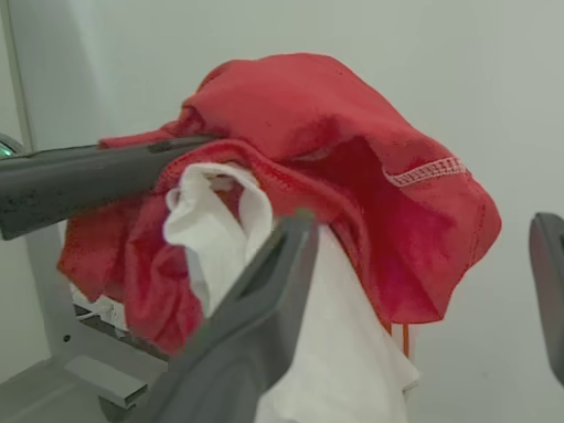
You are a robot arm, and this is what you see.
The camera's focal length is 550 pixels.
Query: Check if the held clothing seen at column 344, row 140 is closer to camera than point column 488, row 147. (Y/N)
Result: Y
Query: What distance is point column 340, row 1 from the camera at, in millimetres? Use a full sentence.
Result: Point column 340, row 1 has a depth from the camera of 622 millimetres.
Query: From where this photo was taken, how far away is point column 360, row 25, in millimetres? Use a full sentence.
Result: From the lens, point column 360, row 25 is about 612 millimetres away.
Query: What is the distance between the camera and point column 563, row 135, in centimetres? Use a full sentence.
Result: Point column 563, row 135 appears at a camera distance of 48.5 centimetres.
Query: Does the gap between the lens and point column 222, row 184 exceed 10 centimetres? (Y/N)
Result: Y
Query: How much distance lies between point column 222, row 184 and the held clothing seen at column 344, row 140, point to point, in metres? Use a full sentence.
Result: The real-world distance between point column 222, row 184 and the held clothing seen at column 344, row 140 is approximately 0.044 metres.
